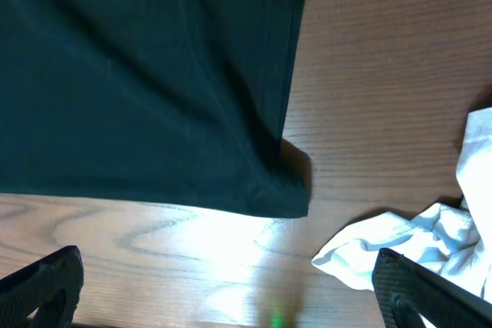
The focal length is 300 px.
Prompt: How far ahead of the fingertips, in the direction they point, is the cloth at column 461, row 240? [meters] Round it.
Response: 0.11 meters or so.

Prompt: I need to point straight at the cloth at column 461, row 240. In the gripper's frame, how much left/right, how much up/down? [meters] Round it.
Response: The gripper should go 0.18 meters to the right and 0.08 meters down.

